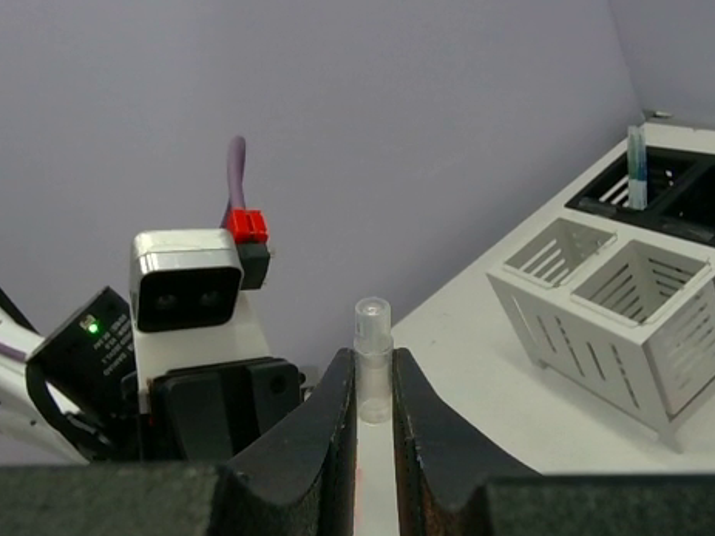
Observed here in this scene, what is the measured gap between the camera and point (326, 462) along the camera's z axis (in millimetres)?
79

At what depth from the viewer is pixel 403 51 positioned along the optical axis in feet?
2.53

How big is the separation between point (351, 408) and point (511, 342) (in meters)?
0.60

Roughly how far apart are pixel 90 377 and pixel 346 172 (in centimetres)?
52.6

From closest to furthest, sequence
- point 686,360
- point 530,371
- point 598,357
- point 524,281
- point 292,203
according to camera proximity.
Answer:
point 686,360 → point 598,357 → point 524,281 → point 530,371 → point 292,203

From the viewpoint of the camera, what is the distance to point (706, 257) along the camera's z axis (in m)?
0.44

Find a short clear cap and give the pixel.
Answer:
[371, 332]

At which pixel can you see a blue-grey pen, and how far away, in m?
(635,161), 0.590 m

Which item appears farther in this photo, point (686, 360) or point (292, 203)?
point (292, 203)

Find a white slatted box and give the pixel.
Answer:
(618,305)

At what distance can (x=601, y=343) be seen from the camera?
0.47 meters

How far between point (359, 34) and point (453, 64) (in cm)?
13.8

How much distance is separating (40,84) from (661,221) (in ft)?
2.03

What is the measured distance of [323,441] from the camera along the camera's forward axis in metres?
0.09

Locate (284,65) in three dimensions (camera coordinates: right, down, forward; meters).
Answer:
(-0.085, -0.238, 0.722)

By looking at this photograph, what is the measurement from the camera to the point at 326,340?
845 millimetres

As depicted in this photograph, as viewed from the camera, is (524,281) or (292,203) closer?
(524,281)

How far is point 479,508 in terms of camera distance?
0.03 m

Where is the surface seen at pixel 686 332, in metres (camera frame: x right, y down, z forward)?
(0.247, 0.049, 0.444)

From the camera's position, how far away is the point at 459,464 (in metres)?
0.08
